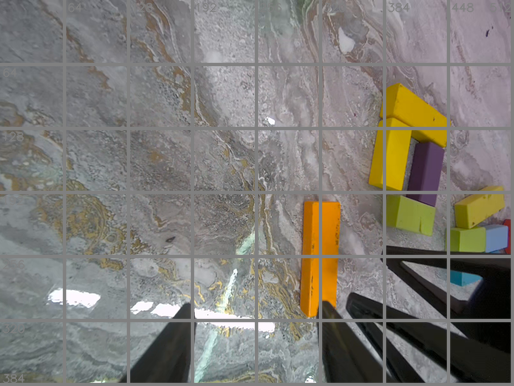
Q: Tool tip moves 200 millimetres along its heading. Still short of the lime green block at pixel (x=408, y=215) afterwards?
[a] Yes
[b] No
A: [b] No
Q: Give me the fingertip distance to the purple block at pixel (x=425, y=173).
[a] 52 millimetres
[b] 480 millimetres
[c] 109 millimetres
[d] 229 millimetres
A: [d] 229 millimetres
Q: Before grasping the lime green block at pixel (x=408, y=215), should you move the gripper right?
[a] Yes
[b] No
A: [a] Yes
